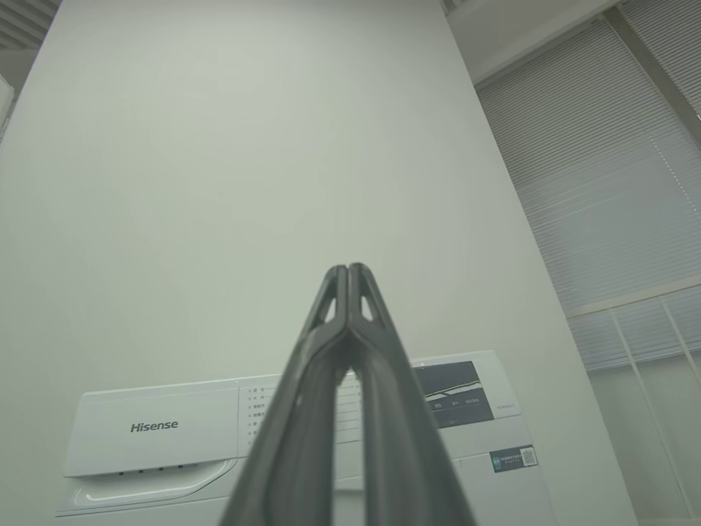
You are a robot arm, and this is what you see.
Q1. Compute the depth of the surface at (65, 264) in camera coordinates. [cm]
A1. About 85 cm

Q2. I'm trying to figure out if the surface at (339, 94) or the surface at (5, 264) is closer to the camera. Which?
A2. The surface at (5, 264)

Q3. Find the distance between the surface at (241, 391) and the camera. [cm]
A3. About 48 cm

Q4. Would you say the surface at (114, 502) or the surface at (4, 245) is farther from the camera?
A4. The surface at (4, 245)

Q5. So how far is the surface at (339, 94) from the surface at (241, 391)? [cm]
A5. About 98 cm

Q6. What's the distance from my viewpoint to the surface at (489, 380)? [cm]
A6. About 55 cm

